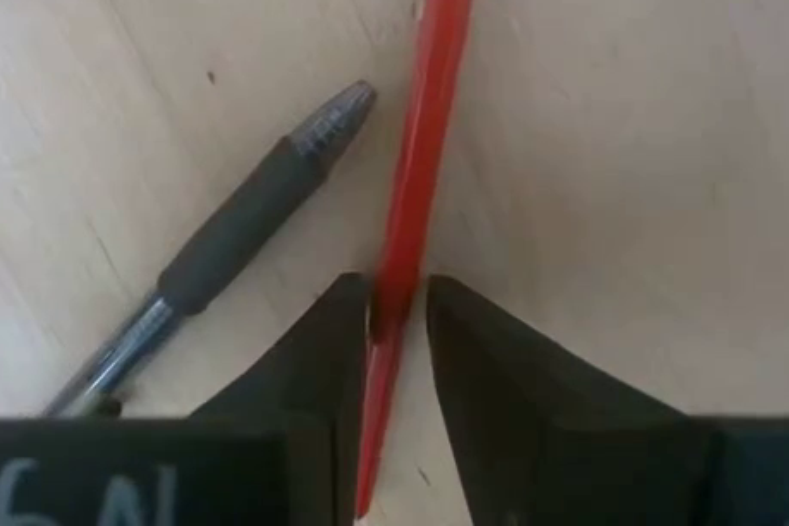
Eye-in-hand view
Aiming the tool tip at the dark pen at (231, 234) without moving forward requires three centimetres to the left and one centimetre up.
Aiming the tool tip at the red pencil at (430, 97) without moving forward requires one centimetre to the right and four centimetres up.
